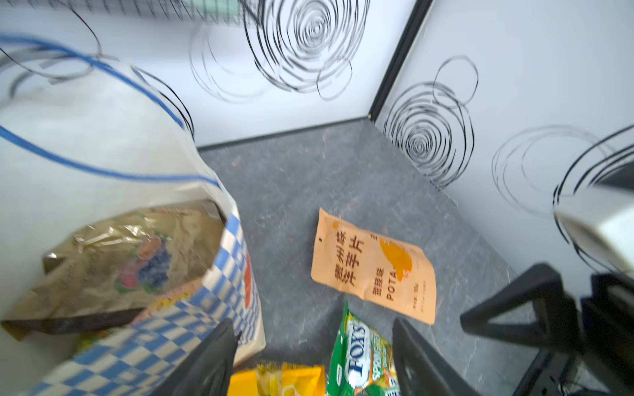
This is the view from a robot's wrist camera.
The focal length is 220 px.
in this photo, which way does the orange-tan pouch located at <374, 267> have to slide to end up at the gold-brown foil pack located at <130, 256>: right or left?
left
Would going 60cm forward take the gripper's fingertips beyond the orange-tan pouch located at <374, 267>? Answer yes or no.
Yes
